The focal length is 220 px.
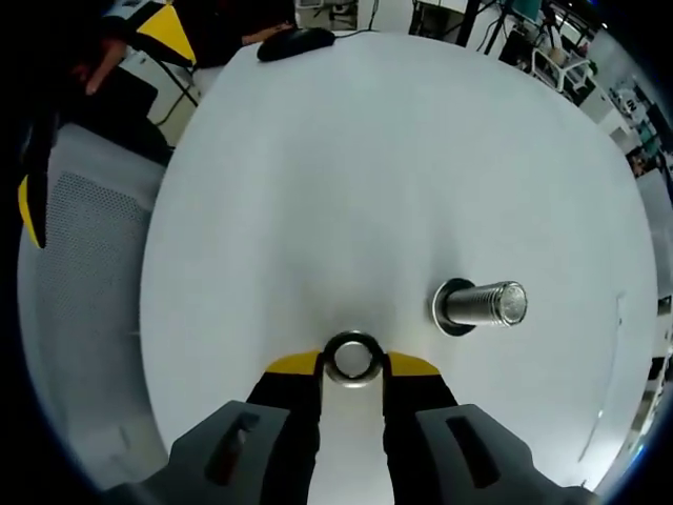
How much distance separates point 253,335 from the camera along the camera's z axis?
0.132 meters

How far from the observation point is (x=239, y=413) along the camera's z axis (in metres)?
0.052

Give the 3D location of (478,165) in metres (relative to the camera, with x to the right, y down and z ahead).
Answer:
(0.116, -0.079, 0.156)

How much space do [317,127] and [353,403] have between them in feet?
0.691

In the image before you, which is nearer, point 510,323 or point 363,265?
point 510,323

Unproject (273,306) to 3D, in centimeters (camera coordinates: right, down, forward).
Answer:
(-4.5, 3.2, 13.6)

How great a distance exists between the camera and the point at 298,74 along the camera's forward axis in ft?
0.622

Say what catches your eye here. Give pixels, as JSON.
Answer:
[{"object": "grey ring", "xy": [351, 339]}]

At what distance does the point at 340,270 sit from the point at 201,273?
0.104 m

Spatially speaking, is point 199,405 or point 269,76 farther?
point 269,76

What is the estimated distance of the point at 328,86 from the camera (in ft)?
0.592

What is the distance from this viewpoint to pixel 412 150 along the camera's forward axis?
159 mm

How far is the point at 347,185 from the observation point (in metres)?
0.153

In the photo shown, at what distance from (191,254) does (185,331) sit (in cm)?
6.1

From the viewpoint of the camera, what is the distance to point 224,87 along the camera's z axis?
0.194 meters

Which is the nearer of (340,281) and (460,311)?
(460,311)

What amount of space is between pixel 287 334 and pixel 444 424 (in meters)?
0.106

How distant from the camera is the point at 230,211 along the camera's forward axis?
15.1cm
